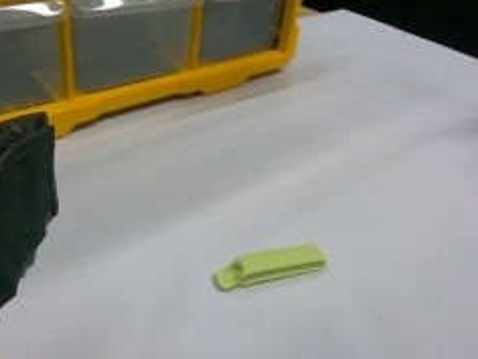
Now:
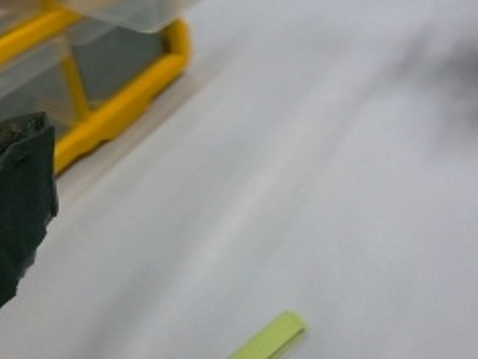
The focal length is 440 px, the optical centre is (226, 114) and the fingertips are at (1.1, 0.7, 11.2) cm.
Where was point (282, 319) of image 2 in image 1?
[305, 248]
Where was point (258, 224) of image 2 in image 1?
[309, 186]
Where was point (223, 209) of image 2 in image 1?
[283, 168]
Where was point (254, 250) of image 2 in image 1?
[299, 201]
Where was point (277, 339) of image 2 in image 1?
[295, 258]
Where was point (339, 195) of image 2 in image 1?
[388, 191]
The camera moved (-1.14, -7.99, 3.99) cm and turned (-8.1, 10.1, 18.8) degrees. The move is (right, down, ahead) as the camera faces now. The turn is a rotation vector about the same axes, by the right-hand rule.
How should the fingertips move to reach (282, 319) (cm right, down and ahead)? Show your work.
Same point in image 1: (305, 248)
Lens distortion: small
Corrected for the turn = (305, 248) rotated by (8.1, -10.1, -18.8) degrees = (254, 163)
Shift in y = 163 - 319 = -156 px
Pixels from centre = 163 - 114 = 49 px
Depth = (focal length * move down - pixels from centre * move ahead) / shift = (440 * (-7.99) - 49 * 3.99) / (-156) = (-3515.6 - 195.51) / (-156) = -3711.11 / (-156) = 23.8 cm
Right of the camera = (x - centre x) * depth / focal length = (282 - 226) * 23.8 / 440 = 3.0 cm
Down from the camera = (y - centre y) * depth / focal length = (319 - 114) * 23.8 / 440 = 11.1 cm
Offset = (right, down, depth) - fingertips = (3.0, 11.1, 23.8) - (1.1, 0.7, 11.2) = (1.9, 10.4, 12.6) cm
Between the fingers? no
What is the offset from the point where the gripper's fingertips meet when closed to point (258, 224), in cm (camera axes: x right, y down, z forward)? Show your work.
Same point in image 1: (309, 186)
Lens distortion: small
Corrected for the turn = (309, 186) rotated by (8.1, -10.1, -18.8) degrees = (239, 106)
Shift in y = 106 - 224 = -118 px
Pixels from centre = 106 - 114 = -8 px
Depth = (focal length * move down - pixels from centre * move ahead) / shift = (440 * (-7.99) - (-8) * 3.99) / (-118) = (-3515.6 - (-31.92)) / (-118) = -3483.68 / (-118) = 29.5 cm
Right of the camera = (x - centre x) * depth / focal length = (258 - 226) * 29.5 / 440 = 2.1 cm
Down from the camera = (y - centre y) * depth / focal length = (224 - 114) * 29.5 / 440 = 7.4 cm
Offset = (right, down, depth) - fingertips = (2.1, 7.4, 29.5) - (1.1, 0.7, 11.2) = (1.0, 6.7, 18.3) cm
Between the fingers? no
